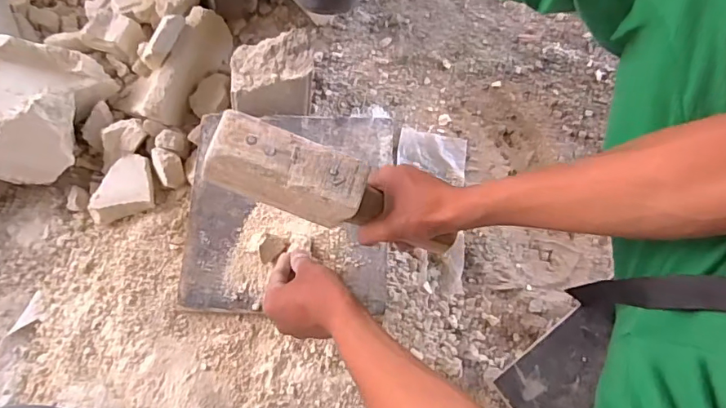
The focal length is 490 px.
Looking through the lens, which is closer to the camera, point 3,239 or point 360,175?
point 360,175

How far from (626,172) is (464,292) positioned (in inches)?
12.80

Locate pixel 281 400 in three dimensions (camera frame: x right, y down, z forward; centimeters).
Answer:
(-9.0, 21.8, 55.2)

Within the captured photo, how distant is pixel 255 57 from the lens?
2.102ft

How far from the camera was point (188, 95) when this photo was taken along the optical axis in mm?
680

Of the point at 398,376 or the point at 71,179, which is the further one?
the point at 71,179

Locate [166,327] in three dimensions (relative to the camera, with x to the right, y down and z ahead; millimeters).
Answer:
(-222, 140, 570)

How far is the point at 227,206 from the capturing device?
602mm

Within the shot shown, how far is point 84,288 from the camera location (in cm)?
60.1

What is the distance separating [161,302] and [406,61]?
472 millimetres

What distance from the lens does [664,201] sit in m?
0.333

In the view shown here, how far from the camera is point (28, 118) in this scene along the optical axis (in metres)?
0.609

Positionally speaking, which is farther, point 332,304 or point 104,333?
point 104,333

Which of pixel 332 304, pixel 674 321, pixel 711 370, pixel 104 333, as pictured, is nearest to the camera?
pixel 711 370

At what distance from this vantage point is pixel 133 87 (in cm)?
70.0

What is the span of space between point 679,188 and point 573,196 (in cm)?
7.3

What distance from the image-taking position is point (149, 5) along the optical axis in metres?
0.714

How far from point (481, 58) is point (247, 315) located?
0.490 m

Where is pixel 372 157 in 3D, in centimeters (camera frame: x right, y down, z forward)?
(1.3, -5.9, 61.3)

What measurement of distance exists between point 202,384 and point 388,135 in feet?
1.175

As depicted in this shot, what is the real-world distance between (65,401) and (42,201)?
0.897 ft

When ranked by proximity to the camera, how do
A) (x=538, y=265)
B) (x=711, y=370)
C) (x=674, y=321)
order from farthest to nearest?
(x=538, y=265), (x=674, y=321), (x=711, y=370)

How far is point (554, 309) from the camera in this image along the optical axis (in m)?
0.620
